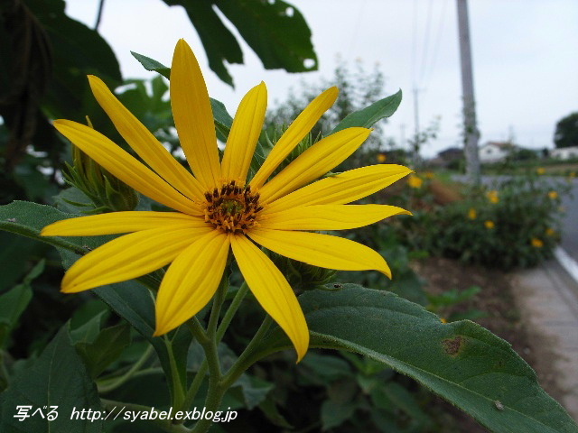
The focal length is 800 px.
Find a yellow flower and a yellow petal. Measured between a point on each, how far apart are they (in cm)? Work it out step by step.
Yellow flower: at (226, 202), depth ≈ 18.5 cm
Yellow petal: at (122, 224), depth ≈ 17.4 cm
Difference across the image ≈ 2.2 cm
Depth difference = 18.5 − 17.4 = 1.1 cm
Distance = √(difference across the image² + depth difference²) = √(2.2² + 1.1²) = 2.5 cm
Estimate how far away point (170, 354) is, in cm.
19.2
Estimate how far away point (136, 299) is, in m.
0.193
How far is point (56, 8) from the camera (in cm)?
24.4
